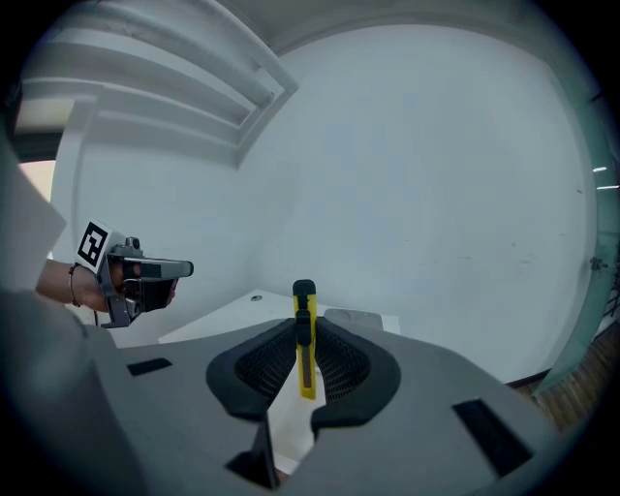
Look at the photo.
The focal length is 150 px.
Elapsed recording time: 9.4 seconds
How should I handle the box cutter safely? Keep the blade retracted and hold the handle
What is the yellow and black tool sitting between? The two black ribbed gripper fingers
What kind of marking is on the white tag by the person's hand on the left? A black-and-white square marker pattern
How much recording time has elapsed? The elapsed recording time is 9.4 seconds.
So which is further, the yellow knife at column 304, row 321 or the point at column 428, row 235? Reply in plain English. The point at column 428, row 235 is deeper.
